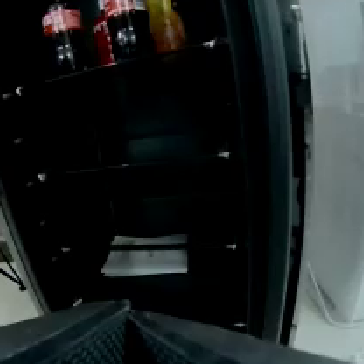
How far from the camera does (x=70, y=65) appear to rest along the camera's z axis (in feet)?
1.130

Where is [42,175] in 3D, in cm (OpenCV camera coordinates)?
(-22.8, -0.9, 39.7)

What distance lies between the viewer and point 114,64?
0.323 m

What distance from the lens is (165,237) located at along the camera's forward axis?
62.9 centimetres

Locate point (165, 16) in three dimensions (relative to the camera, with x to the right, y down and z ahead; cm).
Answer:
(-2.1, -28.3, 40.8)

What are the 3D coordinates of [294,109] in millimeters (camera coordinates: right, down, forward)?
(105, -65, 235)

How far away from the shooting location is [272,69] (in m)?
0.212

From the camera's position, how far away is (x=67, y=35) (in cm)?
33.0

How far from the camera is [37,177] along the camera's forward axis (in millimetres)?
389

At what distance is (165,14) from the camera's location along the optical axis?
1.335 feet

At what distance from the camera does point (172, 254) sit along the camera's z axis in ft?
1.888

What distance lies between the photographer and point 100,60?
401 millimetres
